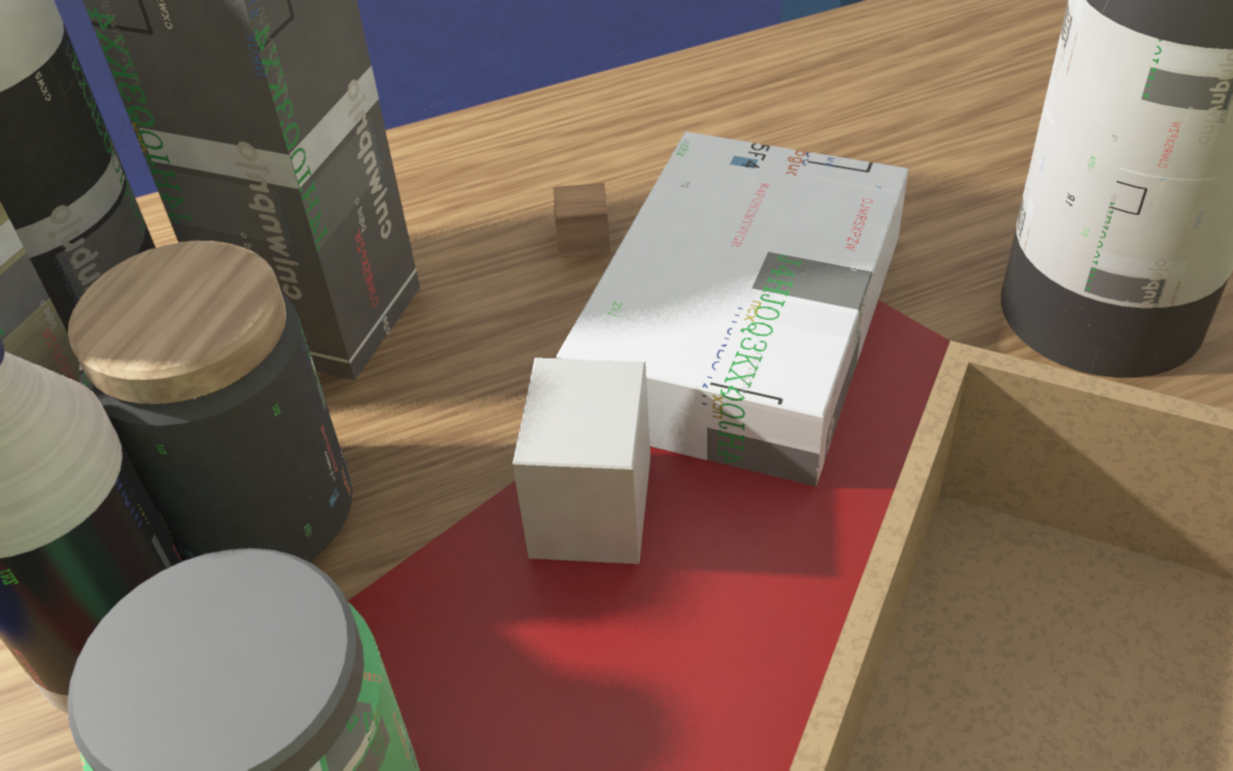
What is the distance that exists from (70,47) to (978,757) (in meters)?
0.413

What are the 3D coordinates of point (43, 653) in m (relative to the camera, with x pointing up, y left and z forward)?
(-0.087, 0.186, 0.393)

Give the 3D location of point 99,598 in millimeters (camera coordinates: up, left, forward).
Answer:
(-68, 164, 384)

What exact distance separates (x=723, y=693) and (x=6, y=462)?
9.39 inches

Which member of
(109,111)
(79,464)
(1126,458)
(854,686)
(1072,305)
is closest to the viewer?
(854,686)

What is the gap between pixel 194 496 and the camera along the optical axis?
1.363 ft

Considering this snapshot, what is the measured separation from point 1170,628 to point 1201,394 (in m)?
0.125

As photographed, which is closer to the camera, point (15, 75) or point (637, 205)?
point (15, 75)

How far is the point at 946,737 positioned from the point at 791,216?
23.6 centimetres

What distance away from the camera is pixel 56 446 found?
0.353 metres

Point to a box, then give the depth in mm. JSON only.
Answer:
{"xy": [747, 299], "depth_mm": 496}

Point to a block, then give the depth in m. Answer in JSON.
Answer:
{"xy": [584, 460], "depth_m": 0.420}

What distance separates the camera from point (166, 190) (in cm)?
48.8

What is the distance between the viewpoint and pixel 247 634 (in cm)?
33.0

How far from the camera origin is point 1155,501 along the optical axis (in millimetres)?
425

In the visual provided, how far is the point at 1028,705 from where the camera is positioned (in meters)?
0.404

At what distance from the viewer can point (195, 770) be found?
0.991ft

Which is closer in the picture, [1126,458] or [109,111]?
[1126,458]

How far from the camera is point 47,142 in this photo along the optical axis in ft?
1.462
